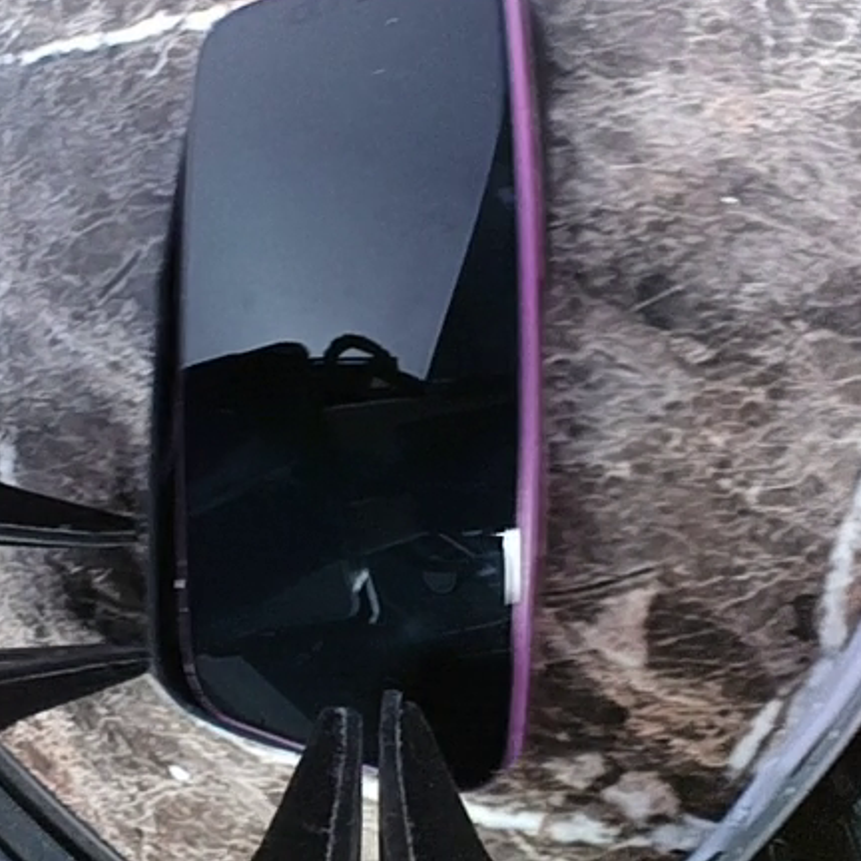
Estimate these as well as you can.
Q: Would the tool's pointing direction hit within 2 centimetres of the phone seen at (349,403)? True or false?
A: false
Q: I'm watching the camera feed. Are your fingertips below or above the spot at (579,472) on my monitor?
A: below
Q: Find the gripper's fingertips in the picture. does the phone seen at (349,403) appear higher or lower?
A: higher
